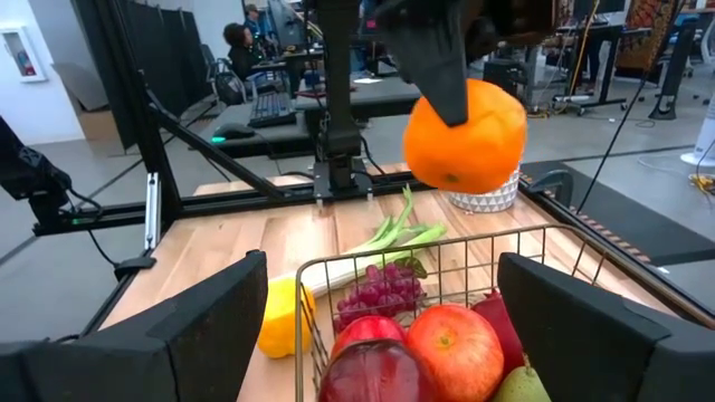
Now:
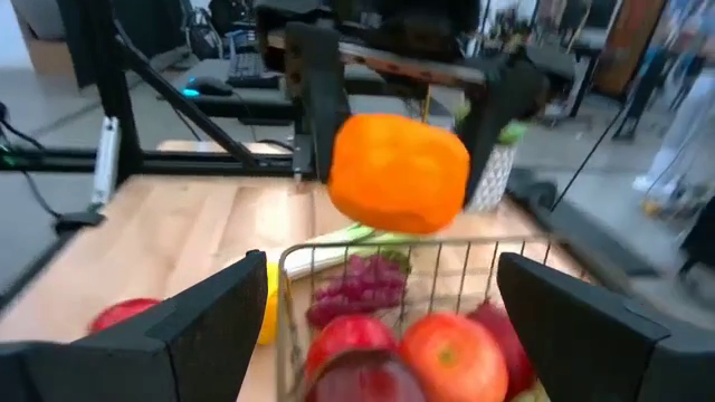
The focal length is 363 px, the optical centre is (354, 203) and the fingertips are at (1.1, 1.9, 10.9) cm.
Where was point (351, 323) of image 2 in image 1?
[365, 322]
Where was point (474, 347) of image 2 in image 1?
[468, 330]
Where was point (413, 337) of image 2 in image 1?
[417, 328]
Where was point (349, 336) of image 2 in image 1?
[362, 332]
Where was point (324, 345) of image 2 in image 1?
[341, 344]
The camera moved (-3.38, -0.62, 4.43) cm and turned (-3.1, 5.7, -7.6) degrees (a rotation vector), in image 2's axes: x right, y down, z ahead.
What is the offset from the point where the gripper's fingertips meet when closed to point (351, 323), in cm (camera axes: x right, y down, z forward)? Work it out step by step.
Same point in image 1: (365, 322)
Lens distortion: small
Without the rotation = (365, 322) rotated by (3.1, -5.7, 7.6) degrees = (315, 299)
Disparity in x = 315 - 351 = -36 px
Pixels from centre = 315 - 354 = -39 px
Depth = (focal length * move right - pixels from centre * move ahead) / disparity = (363 * (-3.38) - (-39) * 4.43) / (-36) = (-1226.94 - (-172.77)) / (-36) = -1054.17 / (-36) = 29.3 cm
Right of the camera = (x - centre x) * depth / focal length = (351 - 354) * 29.3 / 363 = -0.2 cm
Down from the camera = (y - centre y) * depth / focal length = (323 - 203) * 29.3 / 363 = 9.7 cm
From the fingertips = (right, down, depth) - fingertips = (-0.2, 9.7, 29.3) - (1.1, 1.9, 10.9) = (-1.3, 7.8, 18.4) cm
If I closed now, would that point be between the fingertips? no
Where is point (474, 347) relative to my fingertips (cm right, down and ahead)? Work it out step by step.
Same point in image 1: (468, 330)
Lens distortion: small
Without the rotation = (468, 330) rotated by (3.1, -5.7, 7.6) degrees = (412, 317)
Disparity in x = 412 - 474 = -62 px
Pixels from centre = 412 - 354 = 58 px
Depth = (focal length * move right - pixels from centre * move ahead) / disparity = (363 * (-3.38) - 58 * 4.43) / (-62) = (-1226.94 - 256.94) / (-62) = -1483.88 / (-62) = 23.9 cm
Right of the camera = (x - centre x) * depth / focal length = (474 - 354) * 23.9 / 363 = 7.9 cm
Down from the camera = (y - centre y) * depth / focal length = (347 - 203) * 23.9 / 363 = 9.5 cm
From the fingertips = (right, down, depth) - fingertips = (7.9, 9.5, 23.9) - (1.1, 1.9, 10.9) = (6.8, 7.6, 13.0) cm
If I closed now, would that point be between the fingertips? no
